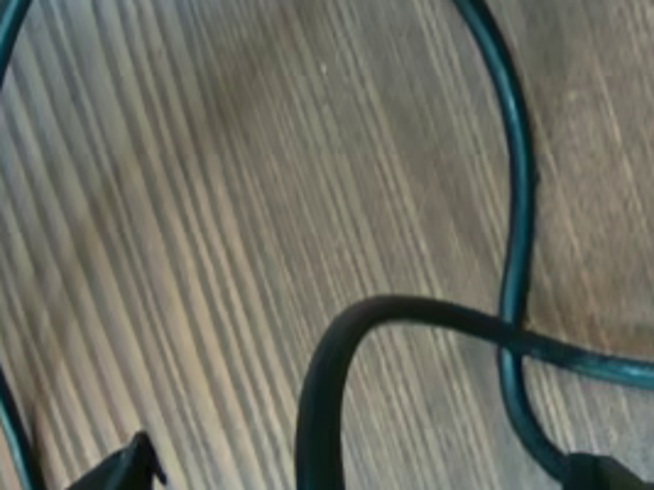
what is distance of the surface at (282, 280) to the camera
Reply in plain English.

The depth of the surface at (282, 280) is 0.201 m.

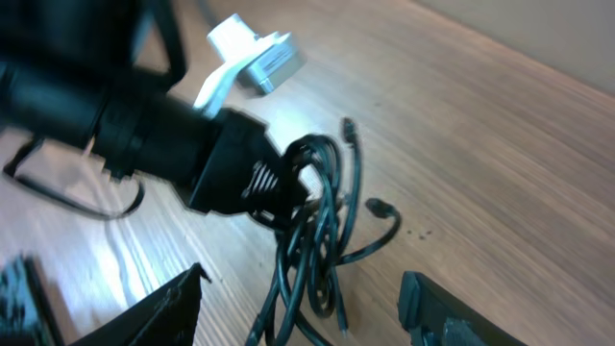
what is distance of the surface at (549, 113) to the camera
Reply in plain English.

The depth of the surface at (549, 113) is 0.403 m.

